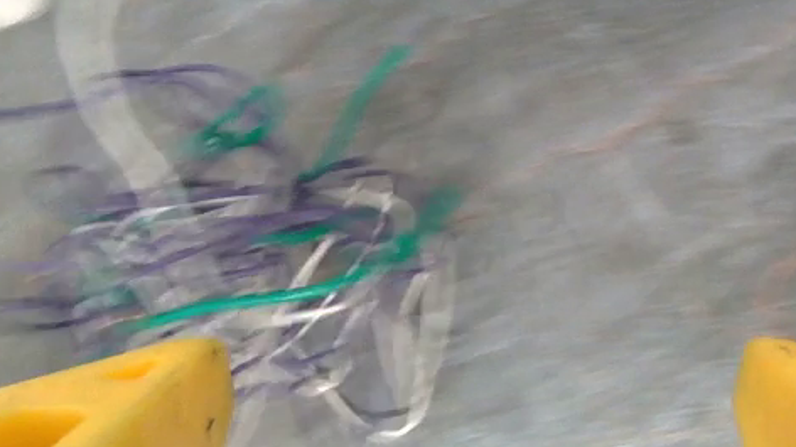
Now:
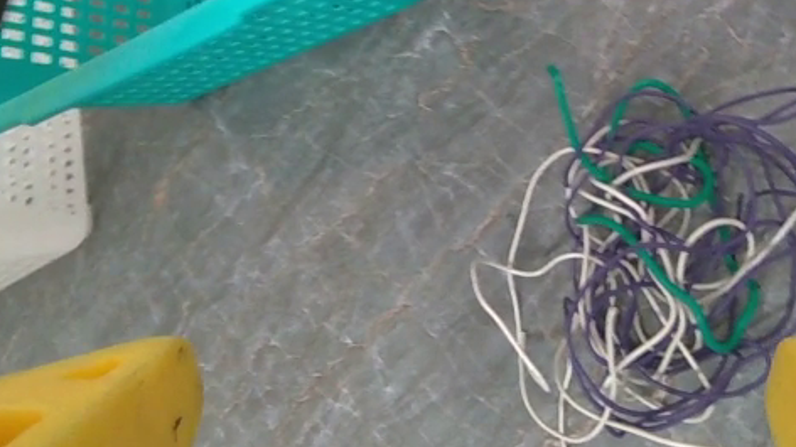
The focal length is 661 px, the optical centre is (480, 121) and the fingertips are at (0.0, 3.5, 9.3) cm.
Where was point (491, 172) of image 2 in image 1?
[655, 51]
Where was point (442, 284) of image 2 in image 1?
[542, 196]
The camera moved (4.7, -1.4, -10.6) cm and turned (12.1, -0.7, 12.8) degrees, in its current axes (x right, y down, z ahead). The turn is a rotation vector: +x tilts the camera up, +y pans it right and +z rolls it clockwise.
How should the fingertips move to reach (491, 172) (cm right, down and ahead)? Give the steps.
Same point in image 1: (655, 51)
Lens distortion: small
With the camera's turn undone = (655, 51) rotated by (-12.1, 0.7, -12.8) degrees = (658, 152)
Disparity in x = 658 - 491 = 167 px
Pixels from centre = 658 - 480 = 178 px
Depth = (focal length × move right - pixels from centre × move ahead) / disparity = (661 × 4.7 - 178 × (-10.6)) / 167 = (3106.7 - (-1886.8)) / 167 = 4993.5 / 167 = 29.9 cm
Right of the camera = (x - centre x) × depth / focal length = (491 - 480) × 29.9 / 661 = 0.5 cm
Down from the camera = (y - centre y) × depth / focal length = (172 - 121) × 29.9 / 661 = 2.3 cm
Offset = (right, down, depth) - fingertips = (0.5, 2.3, 29.9) - (0.0, 3.5, 9.3) = (0.5, -1.2, 20.6) cm
Between the fingers? no
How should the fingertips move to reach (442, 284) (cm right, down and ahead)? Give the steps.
Same point in image 1: (542, 196)
Lens distortion: small
With the camera's turn undone = (542, 196) rotated by (-12.1, 0.7, -12.8) degrees = (585, 324)
Disparity in x = 585 - 442 = 143 px
Pixels from centre = 585 - 480 = 105 px
Depth = (focal length × move right - pixels from centre × move ahead) / disparity = (661 × 4.7 - 105 × (-10.6)) / 143 = (3106.7 - (-1113)) / 143 = 4219.7 / 143 = 29.5 cm
Right of the camera = (x - centre x) × depth / focal length = (442 - 480) × 29.5 / 661 = -1.7 cm
Down from the camera = (y - centre y) × depth / focal length = (284 - 121) × 29.5 / 661 = 7.3 cm
Offset = (right, down, depth) - fingertips = (-1.7, 7.3, 29.5) - (0.0, 3.5, 9.3) = (-1.7, 3.8, 20.2) cm
Between the fingers? no
